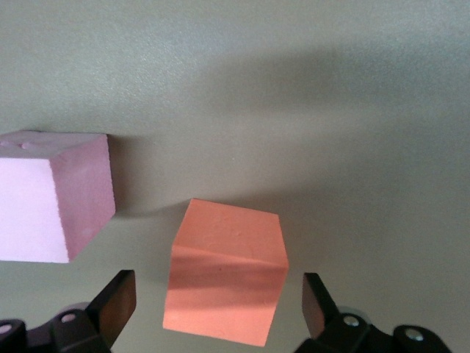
The physical width of the sharp-edged orange cube at pixel [225, 271] comes out to 6.1 centimeters.
The camera sees the sharp-edged orange cube at pixel [225, 271] at a depth of 15.0 centimeters.
